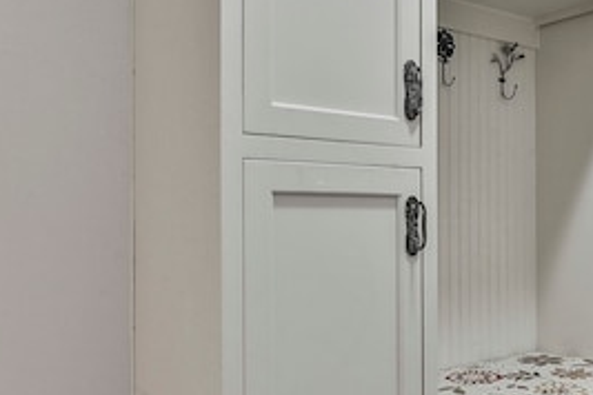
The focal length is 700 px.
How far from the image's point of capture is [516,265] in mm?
2077

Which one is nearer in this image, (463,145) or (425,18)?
(425,18)

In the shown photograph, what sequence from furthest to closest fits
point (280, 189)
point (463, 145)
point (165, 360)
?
point (463, 145), point (165, 360), point (280, 189)

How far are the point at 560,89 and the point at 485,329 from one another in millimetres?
774

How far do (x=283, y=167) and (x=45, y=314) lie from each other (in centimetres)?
66

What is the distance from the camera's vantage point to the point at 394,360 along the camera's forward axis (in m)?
1.31

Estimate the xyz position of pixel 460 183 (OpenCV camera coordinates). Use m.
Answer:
(0.48, -0.04, 1.98)

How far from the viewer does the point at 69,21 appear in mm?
1595

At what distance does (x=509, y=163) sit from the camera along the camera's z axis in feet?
6.82

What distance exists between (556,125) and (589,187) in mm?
235

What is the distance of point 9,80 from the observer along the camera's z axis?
1.53 metres

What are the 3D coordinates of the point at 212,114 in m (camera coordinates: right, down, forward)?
(-0.13, -0.14, 1.21)

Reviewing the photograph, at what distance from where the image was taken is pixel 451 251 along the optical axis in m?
1.96

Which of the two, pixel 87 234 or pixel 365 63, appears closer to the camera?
pixel 365 63

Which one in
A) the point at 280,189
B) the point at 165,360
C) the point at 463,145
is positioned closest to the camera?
the point at 280,189

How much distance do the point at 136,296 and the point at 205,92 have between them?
0.57 m

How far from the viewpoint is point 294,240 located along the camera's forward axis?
123cm

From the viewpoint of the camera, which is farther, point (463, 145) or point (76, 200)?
point (463, 145)

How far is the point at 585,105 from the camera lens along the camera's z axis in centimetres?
198

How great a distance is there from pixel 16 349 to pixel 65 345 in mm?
90

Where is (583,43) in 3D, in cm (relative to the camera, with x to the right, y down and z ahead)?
(86, -47, 200)

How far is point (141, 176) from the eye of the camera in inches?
62.5

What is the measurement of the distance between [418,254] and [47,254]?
2.53 ft
